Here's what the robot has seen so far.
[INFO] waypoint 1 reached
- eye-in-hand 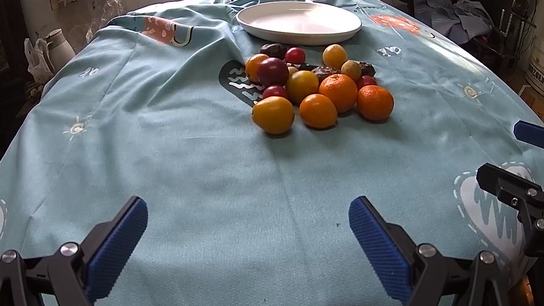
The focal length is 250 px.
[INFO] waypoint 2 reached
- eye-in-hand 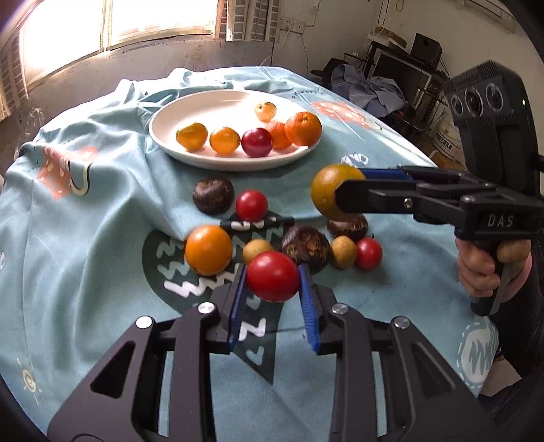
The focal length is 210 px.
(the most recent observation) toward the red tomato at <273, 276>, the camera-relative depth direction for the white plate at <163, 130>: closer
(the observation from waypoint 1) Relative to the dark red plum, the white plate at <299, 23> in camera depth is farther.
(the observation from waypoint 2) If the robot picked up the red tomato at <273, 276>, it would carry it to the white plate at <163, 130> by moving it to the left in the frame.
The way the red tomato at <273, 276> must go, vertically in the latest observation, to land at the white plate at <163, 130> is up.
